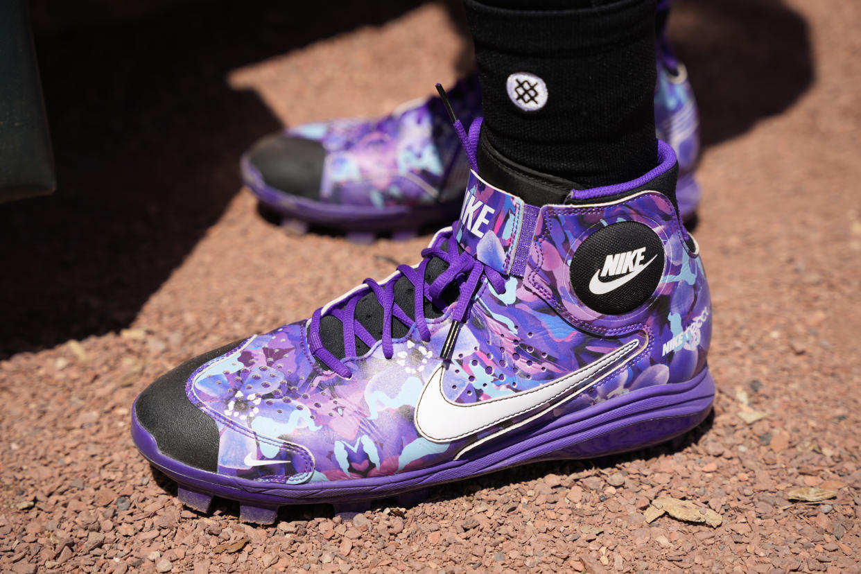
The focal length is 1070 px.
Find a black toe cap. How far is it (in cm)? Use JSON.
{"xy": [181, 416], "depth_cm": 55.8}
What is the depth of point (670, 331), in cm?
56.4
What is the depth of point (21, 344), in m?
0.70
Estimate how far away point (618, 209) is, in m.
0.53
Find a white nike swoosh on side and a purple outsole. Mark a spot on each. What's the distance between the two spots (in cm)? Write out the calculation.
White nike swoosh on side: pixel (502, 408), depth ≈ 55.7 cm
Purple outsole: pixel (519, 450), depth ≈ 57.4 cm
Gap in the image plane ≈ 2.7 cm
Depth gap = 57.4 - 55.7 = 1.7 cm
Distance = √(gap in the image plane² + depth gap²) = √(2.7² + 1.7²) = 3.2 cm
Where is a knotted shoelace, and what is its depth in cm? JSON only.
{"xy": [423, 291], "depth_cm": 56.8}
